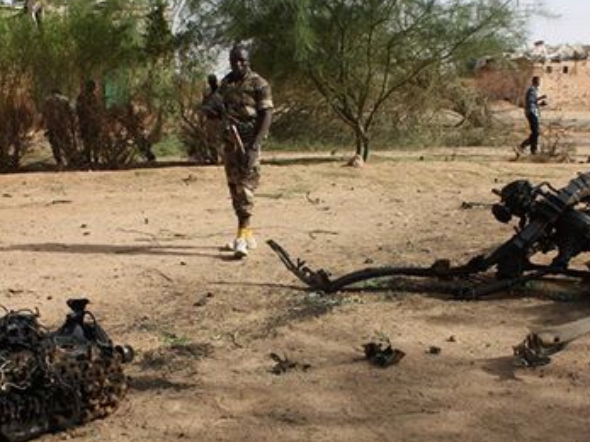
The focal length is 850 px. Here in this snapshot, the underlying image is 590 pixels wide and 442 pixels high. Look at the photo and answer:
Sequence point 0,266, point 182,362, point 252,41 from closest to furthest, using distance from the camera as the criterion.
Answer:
point 182,362 → point 0,266 → point 252,41

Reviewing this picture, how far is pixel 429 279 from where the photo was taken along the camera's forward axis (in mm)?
5709

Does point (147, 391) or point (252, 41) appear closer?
point (147, 391)

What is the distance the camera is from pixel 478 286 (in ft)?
17.7

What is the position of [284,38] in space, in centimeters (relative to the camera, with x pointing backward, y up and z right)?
(-1534, 327, -18)

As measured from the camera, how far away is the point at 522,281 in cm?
535

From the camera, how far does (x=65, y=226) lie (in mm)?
8912

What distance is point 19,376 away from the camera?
3.45m

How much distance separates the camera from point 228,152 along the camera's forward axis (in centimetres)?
721

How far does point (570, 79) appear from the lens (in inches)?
1532

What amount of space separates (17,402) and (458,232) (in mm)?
5453

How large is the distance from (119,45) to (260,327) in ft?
38.0

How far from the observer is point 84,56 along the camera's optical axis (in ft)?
50.1

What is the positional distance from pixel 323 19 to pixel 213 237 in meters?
8.26

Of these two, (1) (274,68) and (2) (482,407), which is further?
(1) (274,68)

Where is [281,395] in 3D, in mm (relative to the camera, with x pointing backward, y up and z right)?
(-3941, -807, -63)

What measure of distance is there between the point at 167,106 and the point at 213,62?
1.48 meters

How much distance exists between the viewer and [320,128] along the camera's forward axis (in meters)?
19.5

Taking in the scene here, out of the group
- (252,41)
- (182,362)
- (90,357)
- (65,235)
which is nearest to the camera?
(90,357)

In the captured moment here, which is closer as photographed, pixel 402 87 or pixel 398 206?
pixel 398 206

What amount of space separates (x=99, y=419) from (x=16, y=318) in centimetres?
57

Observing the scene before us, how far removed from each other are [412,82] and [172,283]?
1222 cm

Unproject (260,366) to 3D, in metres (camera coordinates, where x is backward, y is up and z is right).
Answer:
(-4.33, -0.74, -0.17)
